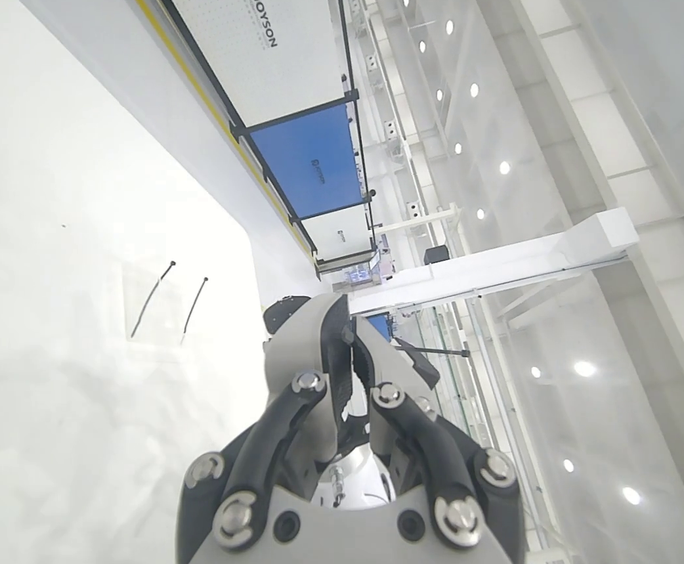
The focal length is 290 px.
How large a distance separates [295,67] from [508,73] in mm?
3619

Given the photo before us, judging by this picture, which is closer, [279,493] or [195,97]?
[279,493]

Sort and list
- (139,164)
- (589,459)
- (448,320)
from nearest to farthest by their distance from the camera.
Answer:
(139,164) → (589,459) → (448,320)

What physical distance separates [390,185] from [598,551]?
5.767 meters

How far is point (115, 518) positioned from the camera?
0.247 metres

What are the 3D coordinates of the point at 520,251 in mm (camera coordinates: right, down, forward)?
(1830, -299, 2964)

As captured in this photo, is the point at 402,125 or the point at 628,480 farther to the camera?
the point at 402,125

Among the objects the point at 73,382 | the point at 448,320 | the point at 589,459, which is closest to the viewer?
the point at 73,382

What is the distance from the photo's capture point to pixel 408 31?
216.38 inches

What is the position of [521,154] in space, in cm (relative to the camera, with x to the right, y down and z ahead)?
(234.4, -163.4, 388.6)

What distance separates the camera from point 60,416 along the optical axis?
0.233 m

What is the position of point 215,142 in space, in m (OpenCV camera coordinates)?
(-0.729, -0.800, 1.781)

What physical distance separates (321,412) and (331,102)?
2.278m

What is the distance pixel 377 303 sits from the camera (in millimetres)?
3322

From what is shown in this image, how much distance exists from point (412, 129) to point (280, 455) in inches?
244.78

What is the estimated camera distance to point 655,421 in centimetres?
256.4

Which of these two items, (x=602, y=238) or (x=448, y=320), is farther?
(x=448, y=320)

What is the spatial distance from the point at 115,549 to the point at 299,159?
234.9 cm

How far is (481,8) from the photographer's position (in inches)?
170.60

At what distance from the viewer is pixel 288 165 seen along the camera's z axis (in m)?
2.315

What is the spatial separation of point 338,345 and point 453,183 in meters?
5.625

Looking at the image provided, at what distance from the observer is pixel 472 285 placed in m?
3.048

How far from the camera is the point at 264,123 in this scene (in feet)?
6.728
